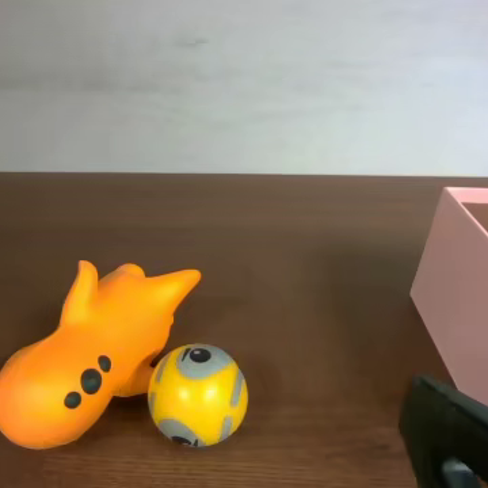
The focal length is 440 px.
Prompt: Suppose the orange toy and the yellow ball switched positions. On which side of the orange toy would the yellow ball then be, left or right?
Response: left

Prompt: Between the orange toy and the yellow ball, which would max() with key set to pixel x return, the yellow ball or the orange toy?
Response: the yellow ball

